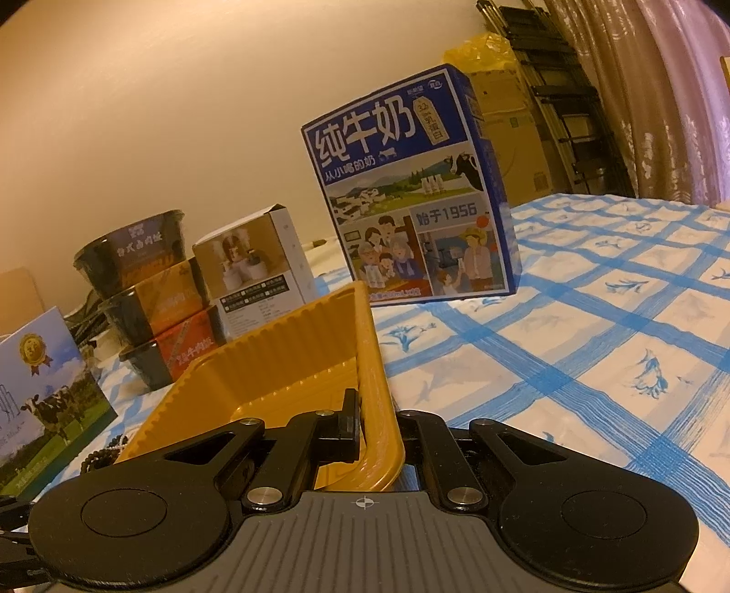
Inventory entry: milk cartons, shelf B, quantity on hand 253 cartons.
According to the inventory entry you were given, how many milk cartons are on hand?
253 cartons
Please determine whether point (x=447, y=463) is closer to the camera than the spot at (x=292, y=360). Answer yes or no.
yes
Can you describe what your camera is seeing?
A black gripper with a yellow-orange scoop-like piece is in front of a surface covered in white cloth with blue stripes, where several cartons and a stack of packaged tubs stand near a plain wall.
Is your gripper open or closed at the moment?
Closed, or nearly so
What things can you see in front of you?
A yellow-orange scoop-like piece, a blue and white milk carton box, other printed boxes, a stack of packaged tubs, a blue and white checked cloth, a cardboard box, a folded ladder-like frame and a curtain.
